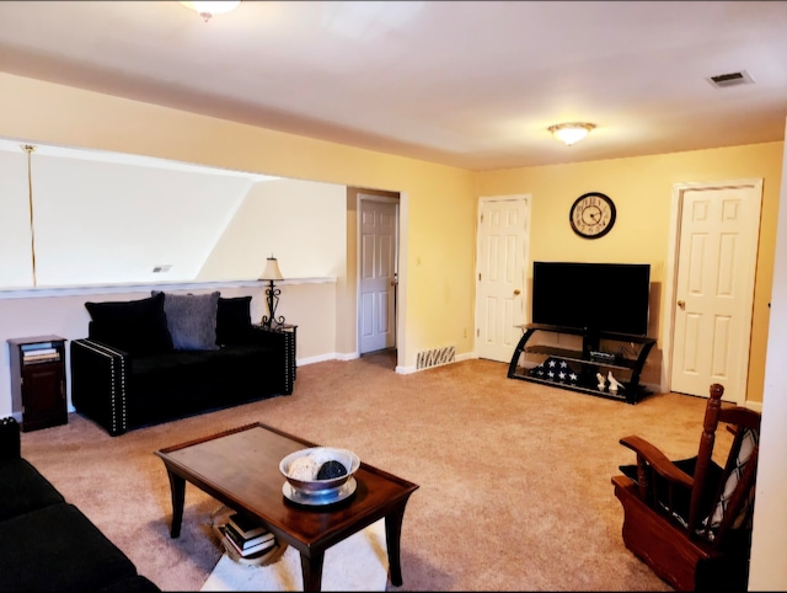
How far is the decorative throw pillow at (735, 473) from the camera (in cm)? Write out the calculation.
Opposite edges: (753, 431), (716, 528)
True size ~ 37.5 cm
Apparent size = sqrt((753 - 716)**2 + (528 - 431)**2) = 104 px
Focal length ~ 520 px
Depth = focal length * true size / apparent size = 520 * 37.5 / 104 = 187.5 cm
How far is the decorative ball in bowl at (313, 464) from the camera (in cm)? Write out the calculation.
Opposite edges: (283, 476), (359, 458)
True size ~ 29.4 cm
Apparent size = sqrt((359 - 283)**2 + (476 - 458)**2) = 78 px
Depth = focal length * true size / apparent size = 520 * 29.4 / 78 = 196.0 cm
